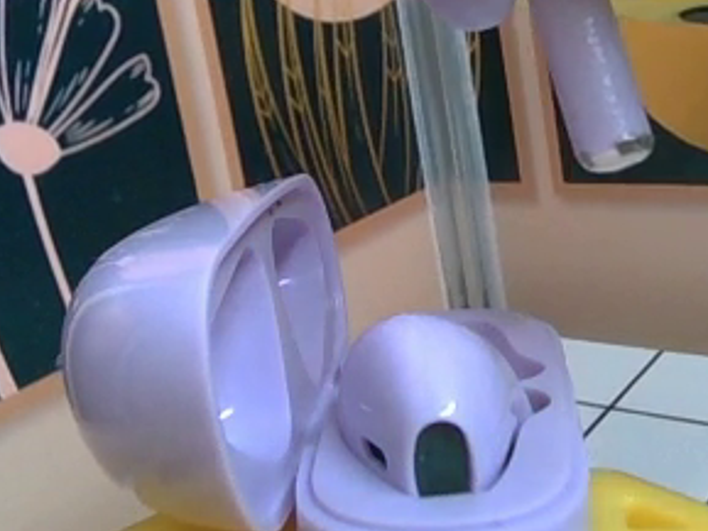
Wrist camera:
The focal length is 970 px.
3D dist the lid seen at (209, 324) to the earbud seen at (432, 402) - 16 mm.
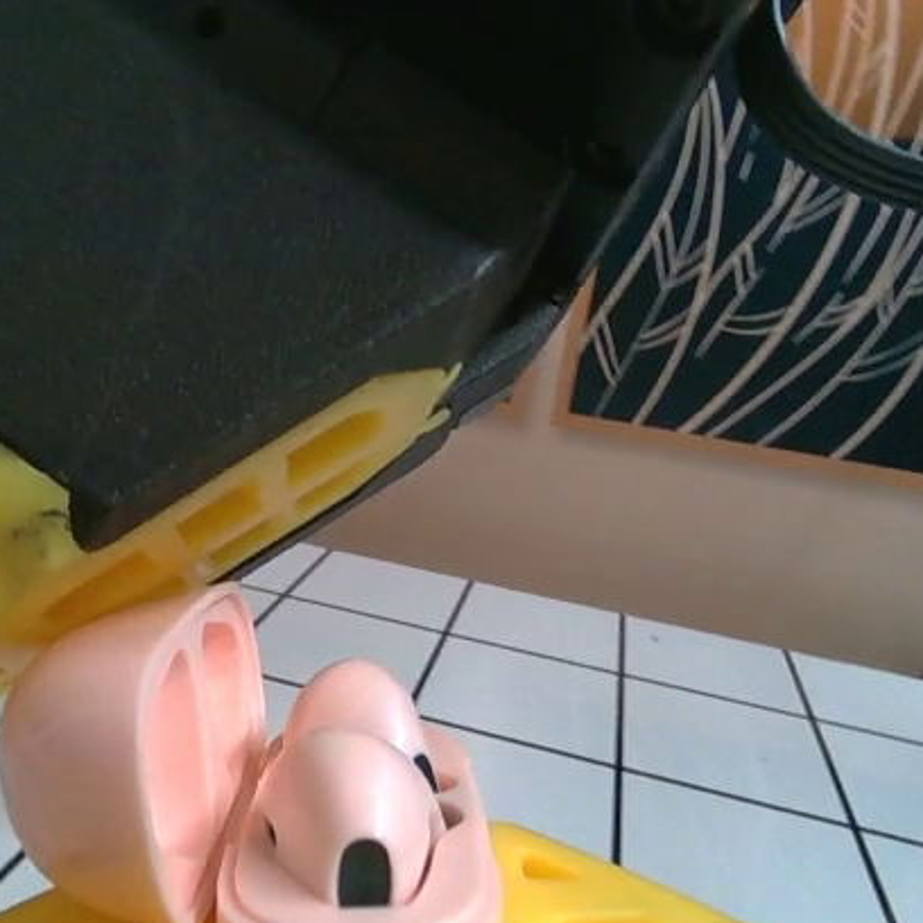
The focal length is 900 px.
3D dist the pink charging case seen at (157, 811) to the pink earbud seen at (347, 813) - 13 mm.
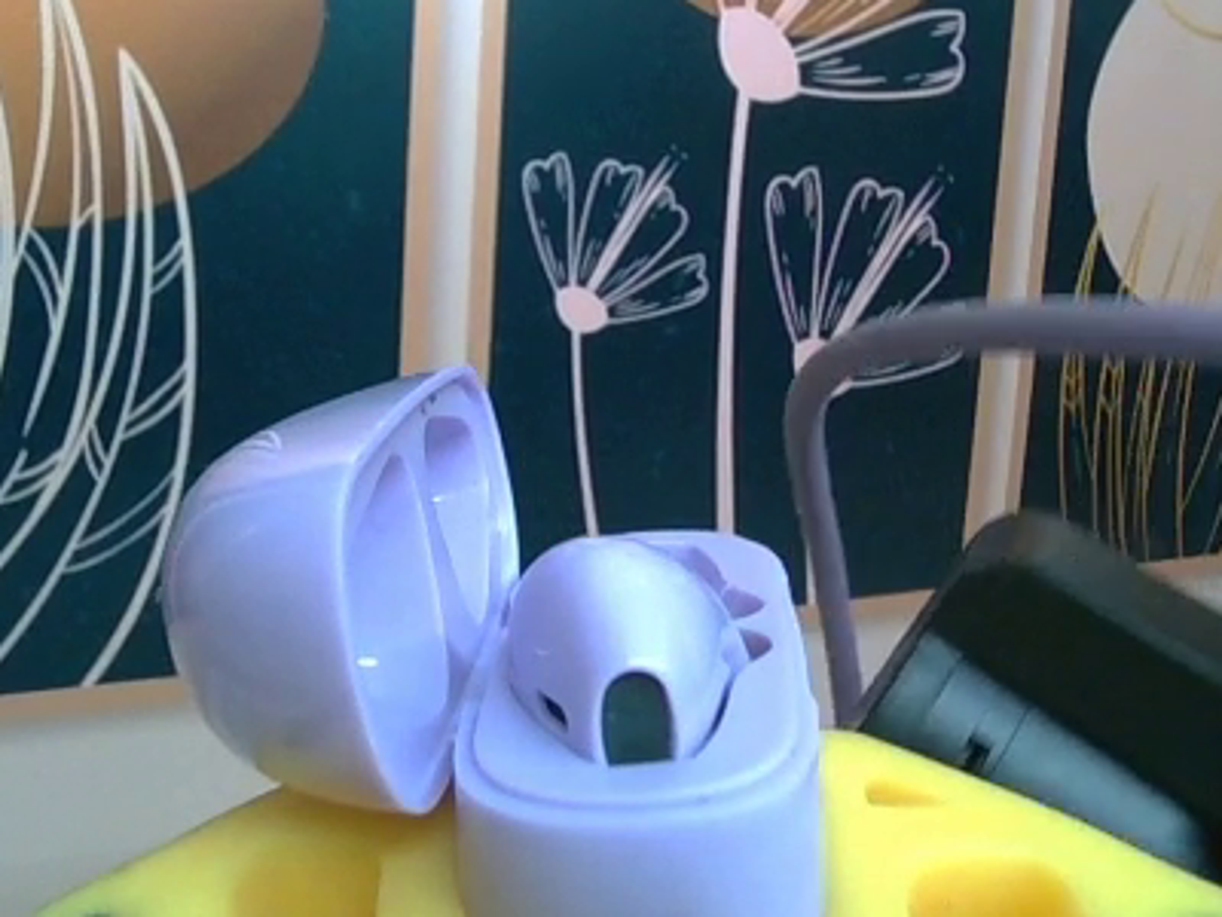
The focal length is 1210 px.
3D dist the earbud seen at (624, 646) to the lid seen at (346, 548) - 15 mm.
